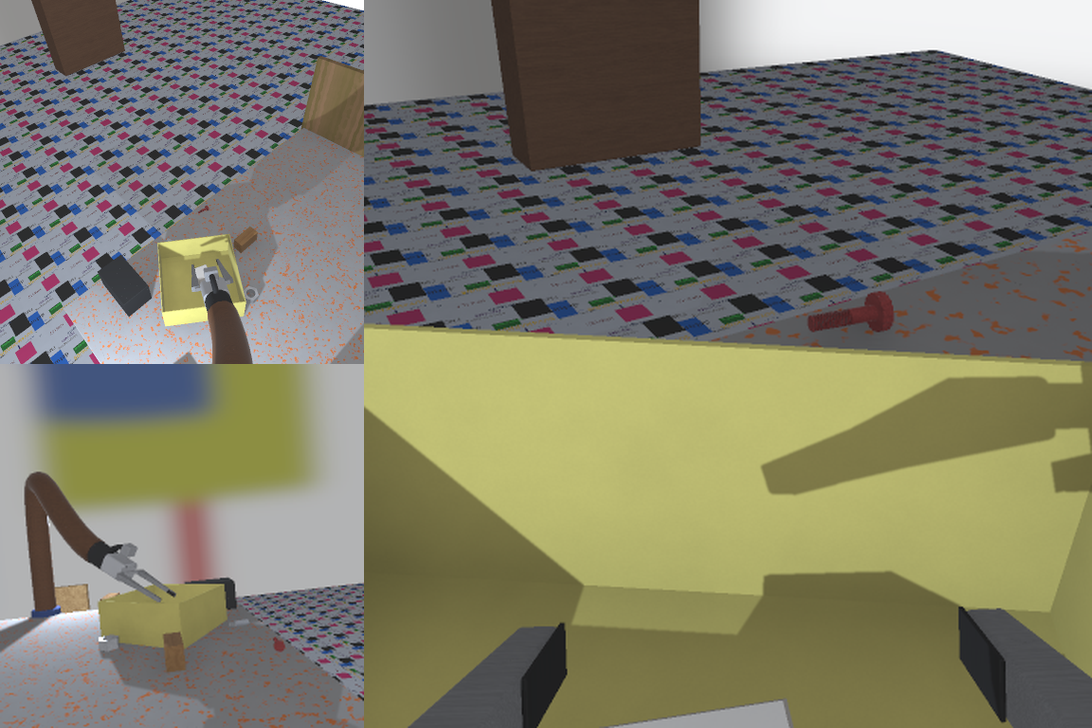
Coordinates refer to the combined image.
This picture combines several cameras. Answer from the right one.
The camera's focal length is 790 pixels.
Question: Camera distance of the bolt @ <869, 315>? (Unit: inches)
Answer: Approx. 14.5 inches.

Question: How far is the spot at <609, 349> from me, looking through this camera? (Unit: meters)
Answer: Approx. 0.194 meters.

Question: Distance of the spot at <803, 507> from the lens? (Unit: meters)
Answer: Approx. 0.215 meters.

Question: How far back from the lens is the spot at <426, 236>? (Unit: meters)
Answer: Approx. 2.708 meters.

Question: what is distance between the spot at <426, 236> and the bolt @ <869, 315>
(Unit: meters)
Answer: Approx. 2.606 meters.

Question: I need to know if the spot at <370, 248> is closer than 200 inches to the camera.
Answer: Yes.

